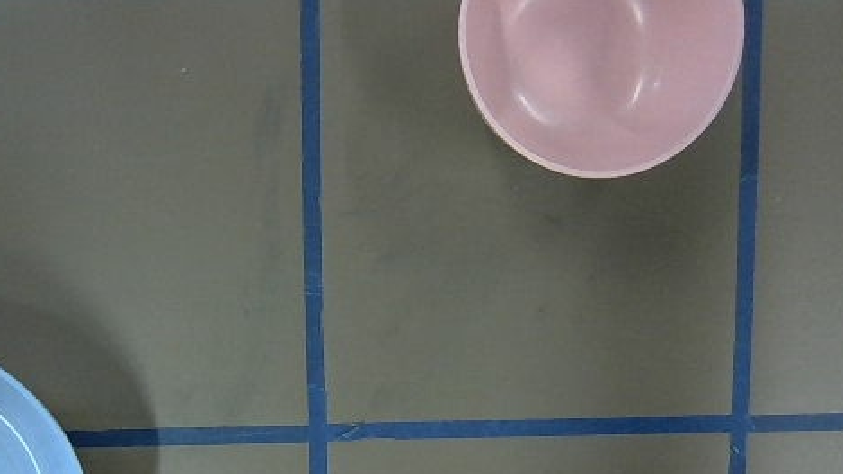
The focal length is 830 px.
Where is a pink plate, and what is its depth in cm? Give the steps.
Pixel: (601, 17)
Endpoints: (461, 43), (741, 43)
Span in the image = 741 - 461 = 280 px
True span ~ 13.7 cm
Distance = focal length * true span / span in the image = 830 * 13.7 / 280 = 40.6 cm
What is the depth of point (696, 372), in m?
0.470
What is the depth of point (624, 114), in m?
0.442
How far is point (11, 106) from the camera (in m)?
0.438
